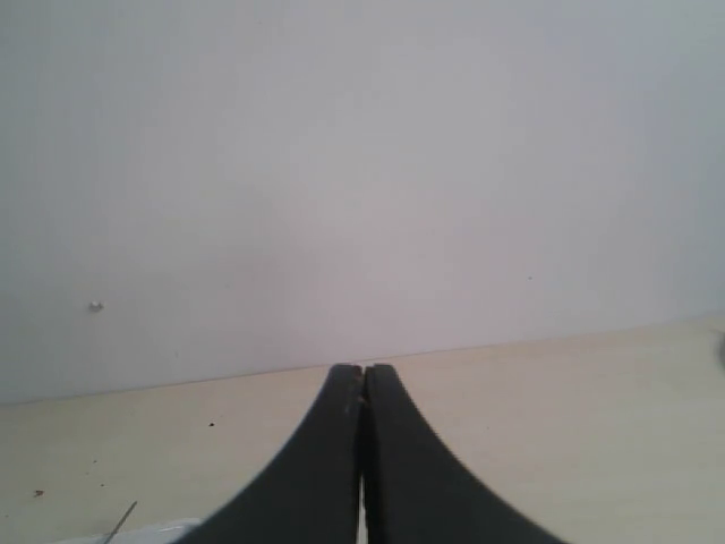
From the camera's point of view, is the surface at (673,374) or the wall at (341,170) farther away?
(1) the surface at (673,374) (2) the wall at (341,170)
-> 2
From the camera's point of view, is the surface at (410,23) or the surface at (392,343) farther away?
(1) the surface at (392,343) (2) the surface at (410,23)
-> 1
From the camera's point of view, is the surface at (486,448) or the surface at (321,57) farther away?
(1) the surface at (486,448) (2) the surface at (321,57)
-> 2
Please tell me the depth of the surface at (255,107) as seen from the camera.
(1) 0.626 m (2) 1.143 m (3) 0.343 m (4) 2.087 m
-> 1
The surface at (321,57) to the wall at (341,170), how far?
(1) 0.124 m (2) 0.187 m (3) 0.055 m (4) 0.082 m
-> 1
depth of the surface at (45,160)
(1) 0.667 m (2) 0.985 m
-> 1
